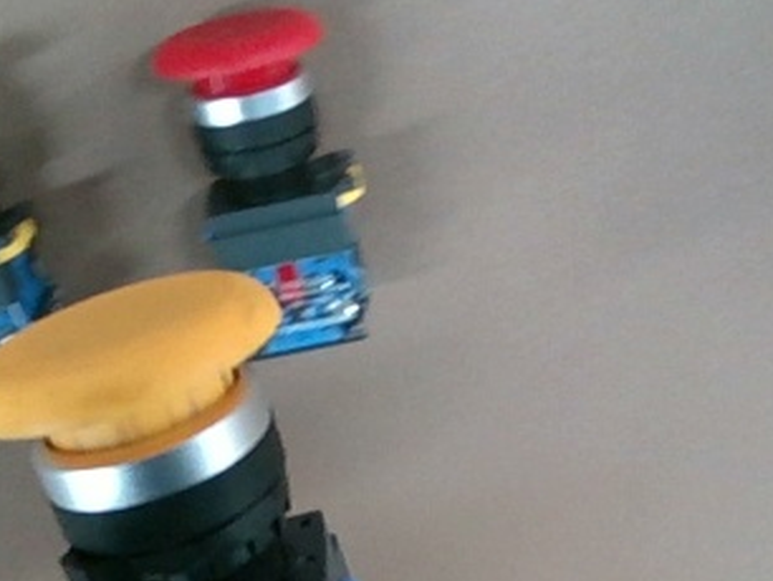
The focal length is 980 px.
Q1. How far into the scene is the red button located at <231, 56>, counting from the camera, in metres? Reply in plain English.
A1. Looking through the camera, the red button located at <231, 56> is about 0.207 m away.

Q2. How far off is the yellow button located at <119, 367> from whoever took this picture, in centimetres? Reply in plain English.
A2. From where the picture was taken, the yellow button located at <119, 367> is about 11.2 cm away.

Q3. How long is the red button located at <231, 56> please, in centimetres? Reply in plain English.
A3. Lengthwise, the red button located at <231, 56> comes in at around 3.7 cm.

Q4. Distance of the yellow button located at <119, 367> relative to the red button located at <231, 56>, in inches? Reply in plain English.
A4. A string stretched from the red button located at <231, 56> to the yellow button located at <119, 367> would measure 4.6 in.

